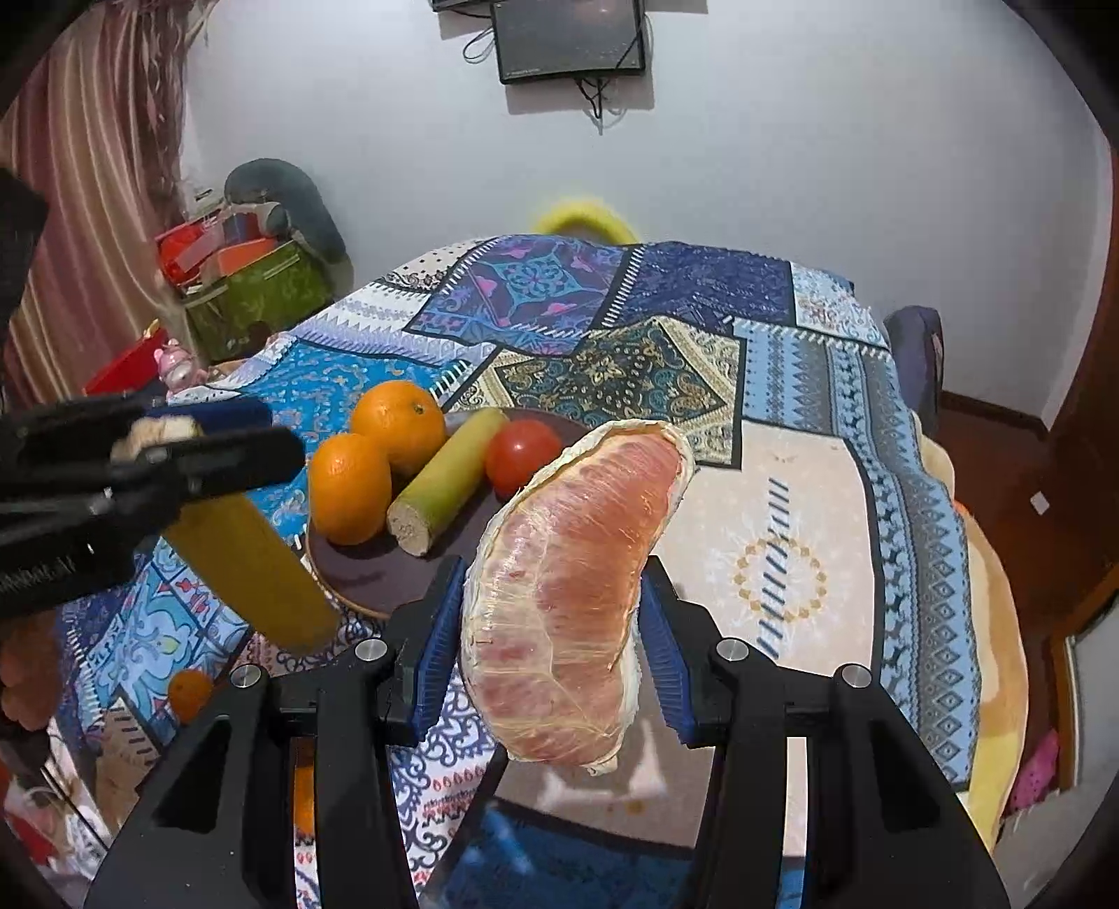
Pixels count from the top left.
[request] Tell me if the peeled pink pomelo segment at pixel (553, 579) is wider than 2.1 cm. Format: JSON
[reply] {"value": true}
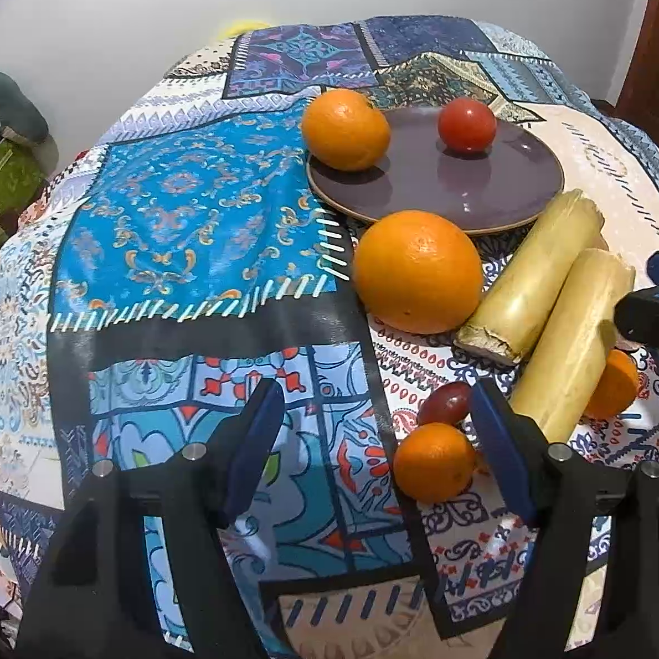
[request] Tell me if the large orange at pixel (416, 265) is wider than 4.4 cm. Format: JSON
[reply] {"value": true}
